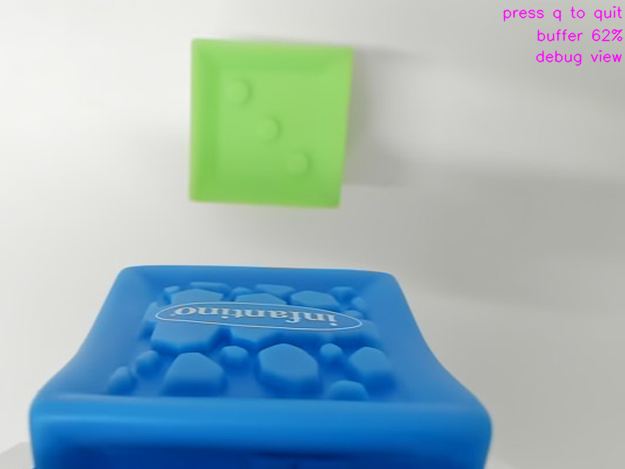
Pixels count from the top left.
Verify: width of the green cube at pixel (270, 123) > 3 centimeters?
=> yes
